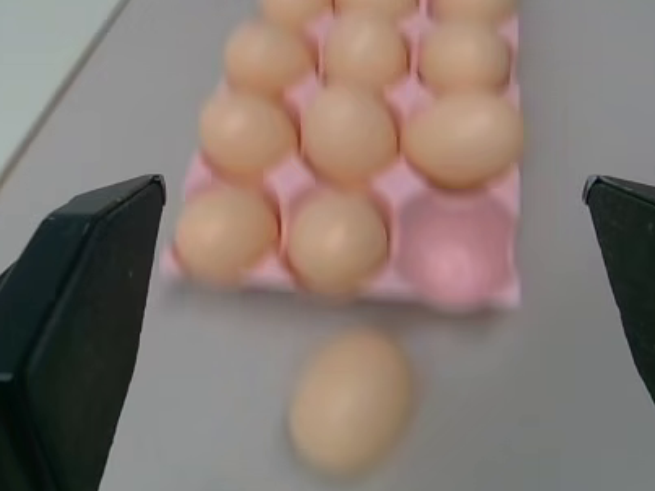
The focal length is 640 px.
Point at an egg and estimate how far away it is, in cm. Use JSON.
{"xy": [353, 405], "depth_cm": 19.2}
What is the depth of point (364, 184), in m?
0.25
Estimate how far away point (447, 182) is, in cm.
24.7
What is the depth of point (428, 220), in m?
0.25
